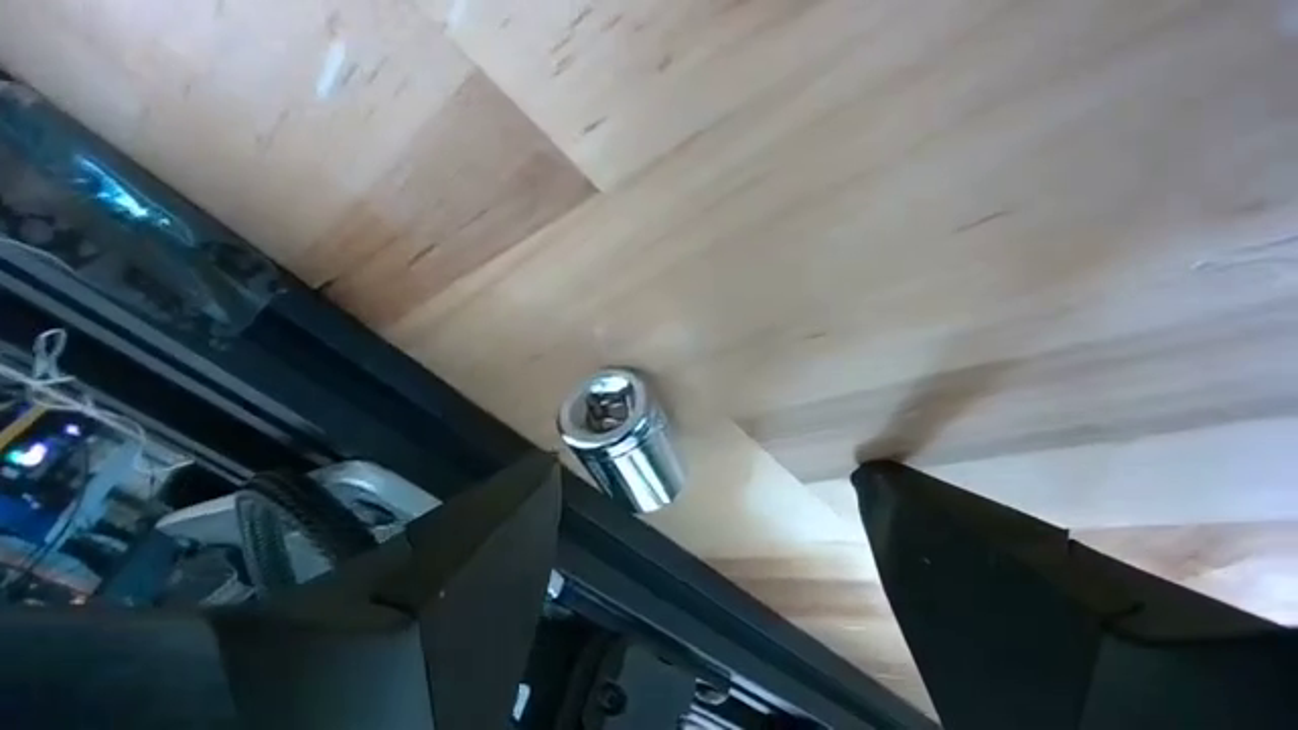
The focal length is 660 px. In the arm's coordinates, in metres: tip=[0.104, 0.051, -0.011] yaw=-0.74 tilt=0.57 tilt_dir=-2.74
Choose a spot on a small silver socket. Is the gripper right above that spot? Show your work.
Small silver socket: pixel (617, 430)
Spot straight below the gripper: (720, 466)
Error right in the picture: about -0.014 m
Error up in the picture: about 0.018 m
Picture right, in the arm's axes = (cos(yaw), sin(yaw)) = (cos(-0.74), sin(-0.74)) = (0.738, -0.674)
Picture up, in the arm's axes = (-sin(yaw), cos(yaw)) = (0.674, 0.738)
Move = error right * picture right + error up * picture up = -0.014 * (0.738, -0.674) + 0.018 * (0.674, 0.738) = (0.002, 0.023) m
Target = tip + move = (0.104, 0.051) + (0.002, 0.023) = (0.106, 0.074) m
Length of the move = sqrt(0.002^2 + 0.023^2) = 0.023 m
Lined up (within 0.02 m)? 0.023 >= 0.02, so no
